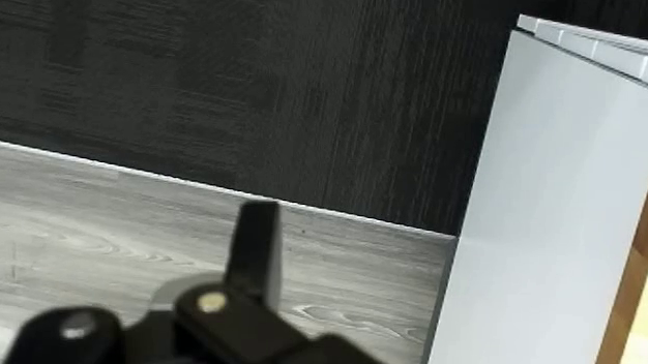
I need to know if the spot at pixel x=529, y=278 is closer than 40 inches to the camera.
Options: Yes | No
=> Yes
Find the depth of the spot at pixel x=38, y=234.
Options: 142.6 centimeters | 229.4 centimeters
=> 142.6 centimeters
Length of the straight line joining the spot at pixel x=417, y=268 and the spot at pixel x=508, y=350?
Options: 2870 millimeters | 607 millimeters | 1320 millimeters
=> 607 millimeters
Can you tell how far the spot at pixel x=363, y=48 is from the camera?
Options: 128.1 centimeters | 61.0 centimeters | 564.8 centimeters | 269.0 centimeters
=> 128.1 centimeters
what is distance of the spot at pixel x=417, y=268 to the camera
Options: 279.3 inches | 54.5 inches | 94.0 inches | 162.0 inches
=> 54.5 inches
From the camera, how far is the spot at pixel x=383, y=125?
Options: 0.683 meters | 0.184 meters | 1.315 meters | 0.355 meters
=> 1.315 meters
